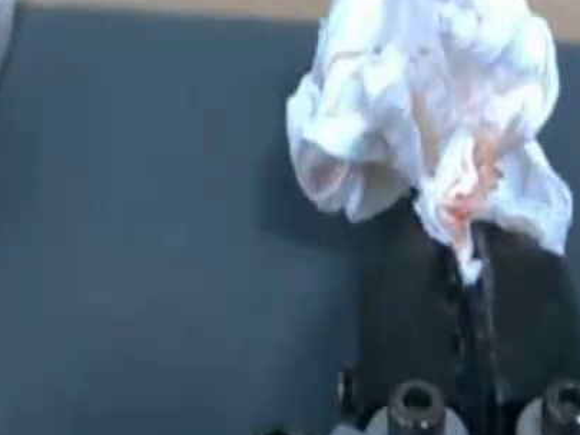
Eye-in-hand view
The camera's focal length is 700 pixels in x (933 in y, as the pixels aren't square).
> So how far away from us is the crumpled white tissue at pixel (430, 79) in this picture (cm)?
11.4
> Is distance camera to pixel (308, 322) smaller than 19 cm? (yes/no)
yes
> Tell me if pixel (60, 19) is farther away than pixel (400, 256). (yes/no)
yes
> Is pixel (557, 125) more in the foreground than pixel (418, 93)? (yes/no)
no
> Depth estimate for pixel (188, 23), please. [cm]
15.9
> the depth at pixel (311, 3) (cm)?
16.1
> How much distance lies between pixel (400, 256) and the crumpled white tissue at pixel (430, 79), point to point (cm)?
2.3
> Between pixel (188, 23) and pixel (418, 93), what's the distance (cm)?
6.4
